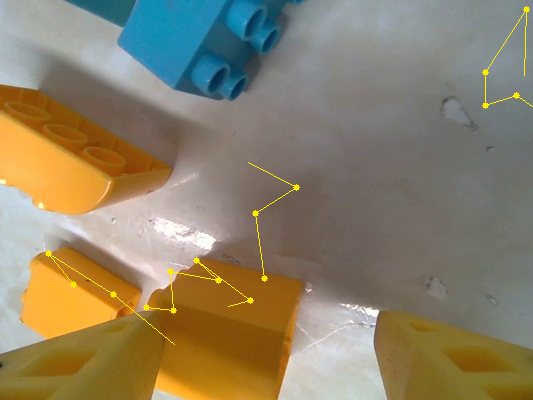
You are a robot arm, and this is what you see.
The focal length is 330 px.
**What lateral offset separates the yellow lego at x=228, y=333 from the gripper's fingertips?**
Left 1 centimeter.

